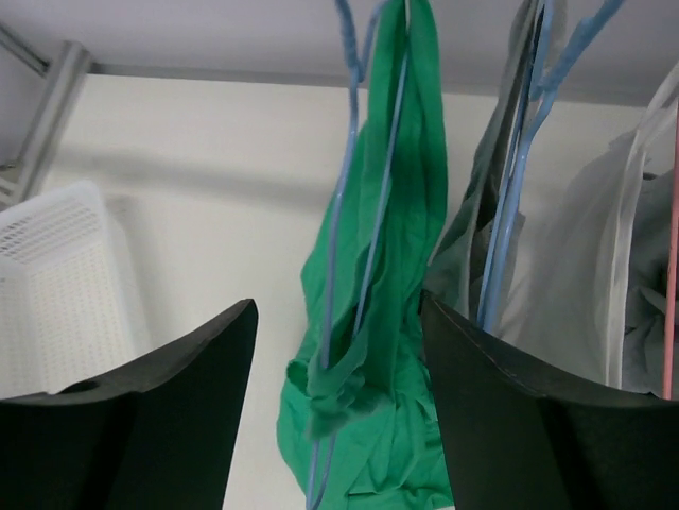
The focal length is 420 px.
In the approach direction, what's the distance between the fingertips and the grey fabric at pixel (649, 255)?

I'd say 17.9 centimeters.

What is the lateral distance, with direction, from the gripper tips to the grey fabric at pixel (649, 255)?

30.6 centimeters right.

